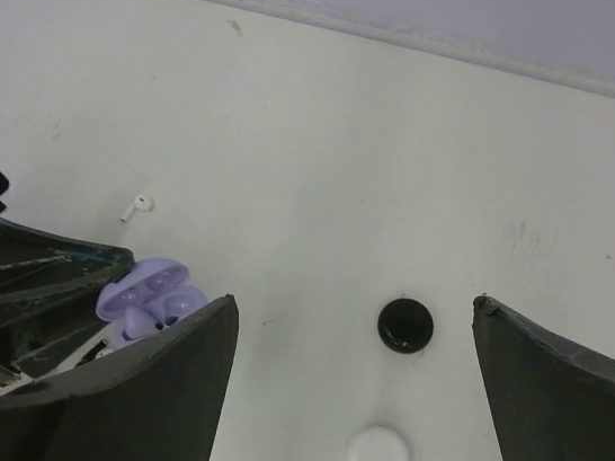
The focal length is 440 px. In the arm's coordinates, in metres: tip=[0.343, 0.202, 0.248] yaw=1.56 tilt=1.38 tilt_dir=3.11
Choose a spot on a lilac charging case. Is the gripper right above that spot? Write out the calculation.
Lilac charging case: at (151, 299)
Spot straight below the gripper: (327, 412)
Gap right in the image ≈ -0.096 m
Gap up in the image ≈ 0.029 m
Image right, in the arm's axes = (cos(yaw), sin(yaw)) = (cos(1.56), sin(1.56)) = (0.011, 1.000)
Image up, in the arm's axes = (-sin(yaw), cos(yaw)) = (-1.000, 0.011)
Move = gap right × image right + gap up × image up = -0.096 × (0.011, 1.000) + 0.029 × (-1.000, 0.011) = (-0.030, -0.096) m
Goal = tip + move = (0.343, 0.202) + (-0.030, -0.096) = (0.313, 0.106) m
Length of the move = √((-0.030)² + (-0.096)²) = 0.101 m
Lined up (within 0.02 m)? 0.101 ≥ 0.02, so no
